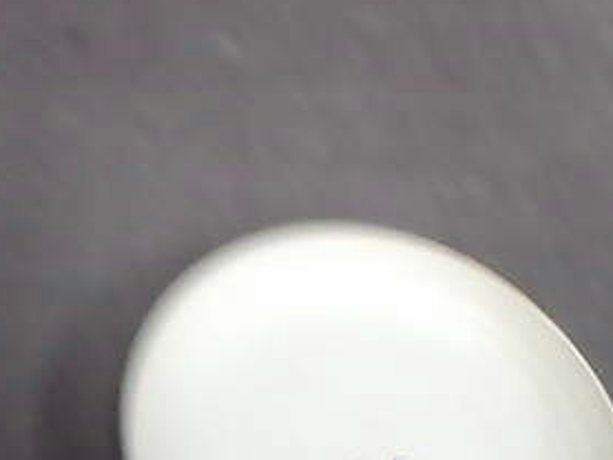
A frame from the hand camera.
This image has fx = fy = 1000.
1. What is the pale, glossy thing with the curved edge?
Probably a white plate or dish.
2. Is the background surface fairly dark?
Yes, the surface behind is a dark grey.
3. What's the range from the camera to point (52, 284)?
406 millimeters
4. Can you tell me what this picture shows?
A smooth, white, rounded object that looks like a plate or shallow dish sits against a plain grey surface, partly cut off by the bottom of the photo.
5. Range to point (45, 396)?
373 millimeters
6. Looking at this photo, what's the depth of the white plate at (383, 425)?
406 millimeters
